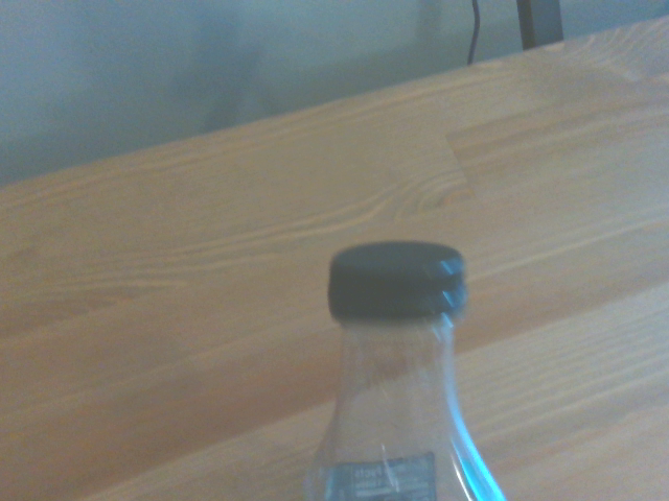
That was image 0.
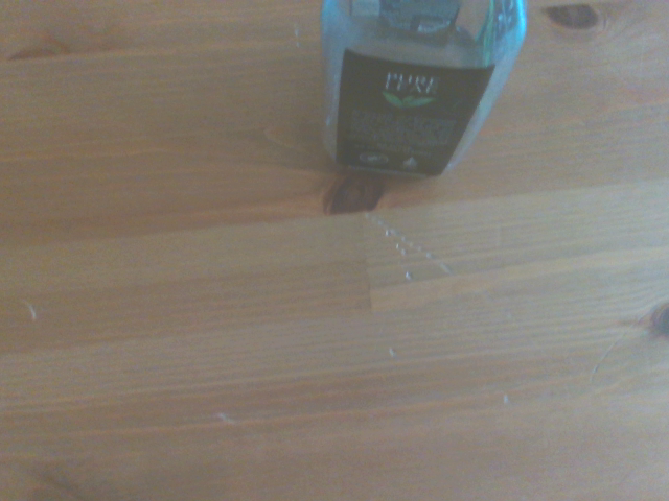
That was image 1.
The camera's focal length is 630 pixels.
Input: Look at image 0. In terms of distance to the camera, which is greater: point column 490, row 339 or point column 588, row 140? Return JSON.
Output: {"value": "point column 588, row 140"}
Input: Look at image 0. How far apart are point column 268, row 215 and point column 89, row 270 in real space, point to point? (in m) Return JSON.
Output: {"value_m": 0.100}
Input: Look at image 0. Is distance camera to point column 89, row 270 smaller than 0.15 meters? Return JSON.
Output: {"value": false}
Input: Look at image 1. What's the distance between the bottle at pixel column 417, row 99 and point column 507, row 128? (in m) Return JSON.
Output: {"value_m": 0.099}
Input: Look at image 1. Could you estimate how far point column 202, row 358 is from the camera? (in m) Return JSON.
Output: {"value_m": 0.285}
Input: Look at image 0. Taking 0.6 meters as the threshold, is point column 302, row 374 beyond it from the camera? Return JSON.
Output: {"value": false}
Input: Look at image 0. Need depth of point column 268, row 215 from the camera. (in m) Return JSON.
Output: {"value_m": 0.358}
